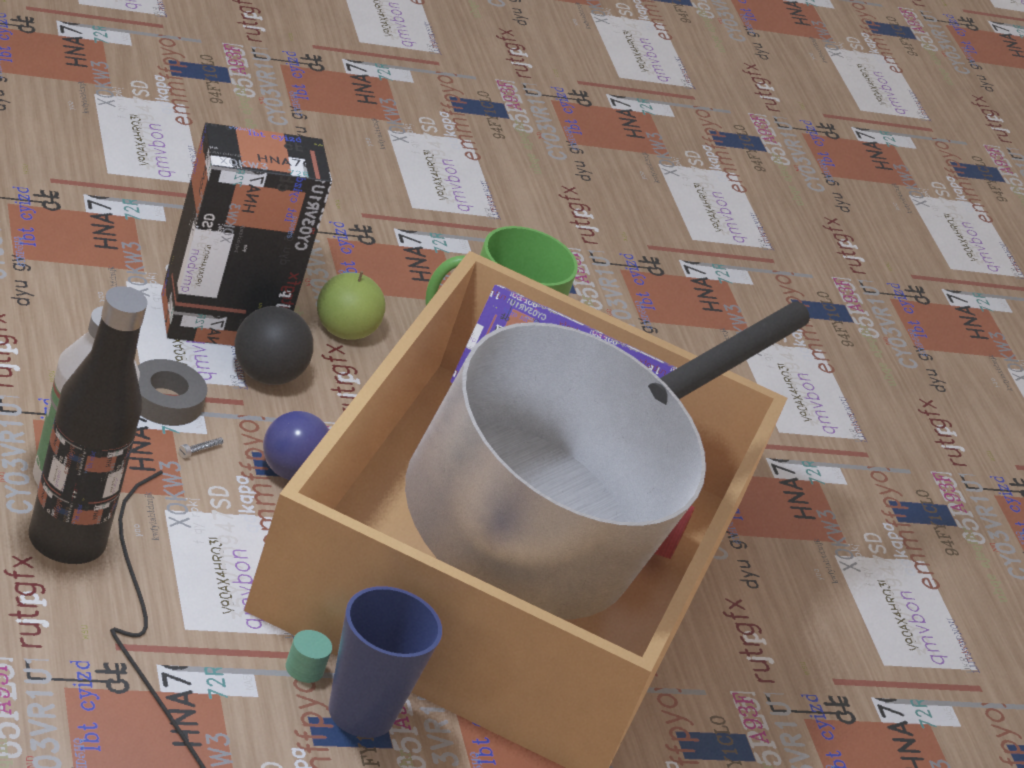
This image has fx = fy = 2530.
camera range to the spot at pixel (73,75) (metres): 2.43
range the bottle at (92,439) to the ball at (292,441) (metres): 0.23
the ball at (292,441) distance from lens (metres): 2.02
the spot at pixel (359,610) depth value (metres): 1.84
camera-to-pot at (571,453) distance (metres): 2.02
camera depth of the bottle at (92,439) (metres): 1.83
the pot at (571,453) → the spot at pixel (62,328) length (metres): 0.45
